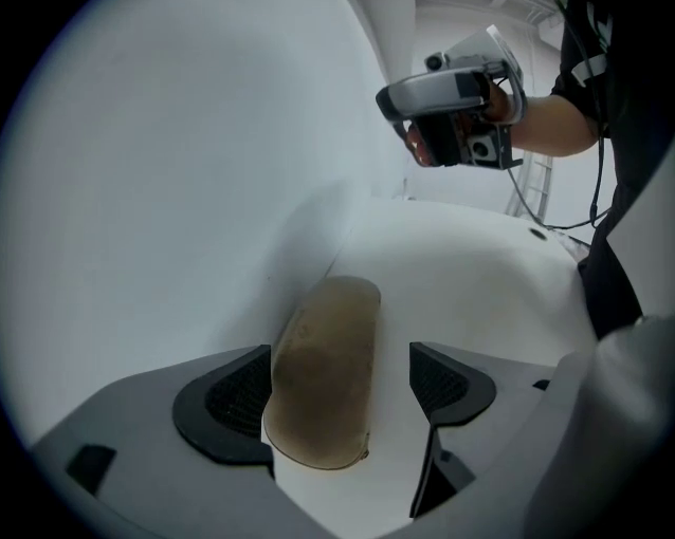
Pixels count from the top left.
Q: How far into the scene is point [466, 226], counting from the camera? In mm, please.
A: From where the picture was taken, point [466, 226] is about 338 mm away.
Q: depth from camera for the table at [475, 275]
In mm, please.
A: The table at [475, 275] appears at a camera distance of 223 mm.
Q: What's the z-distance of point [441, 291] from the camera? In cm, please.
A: From where the picture was taken, point [441, 291] is about 21.2 cm away.
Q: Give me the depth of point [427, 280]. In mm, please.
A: The z-distance from the camera to point [427, 280] is 231 mm.
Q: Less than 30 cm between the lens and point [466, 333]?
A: yes
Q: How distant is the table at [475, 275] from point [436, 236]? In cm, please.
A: The table at [475, 275] lies at a distance from point [436, 236] of about 13.0 cm.
